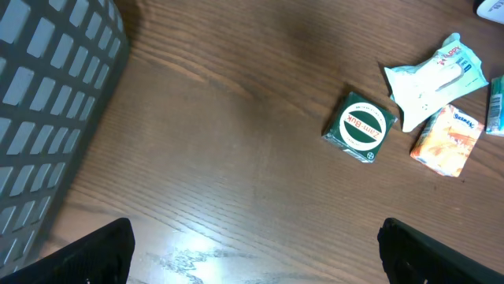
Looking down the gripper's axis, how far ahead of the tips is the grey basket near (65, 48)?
Around 14 centimeters
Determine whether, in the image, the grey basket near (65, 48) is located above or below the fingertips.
Above
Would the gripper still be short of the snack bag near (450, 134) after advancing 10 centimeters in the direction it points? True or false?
True
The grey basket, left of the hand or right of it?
Left
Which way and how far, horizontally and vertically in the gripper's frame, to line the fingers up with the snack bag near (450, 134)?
Right: 23 centimeters / down: 5 centimeters
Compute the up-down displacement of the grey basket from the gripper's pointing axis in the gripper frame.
Up: 5 centimeters
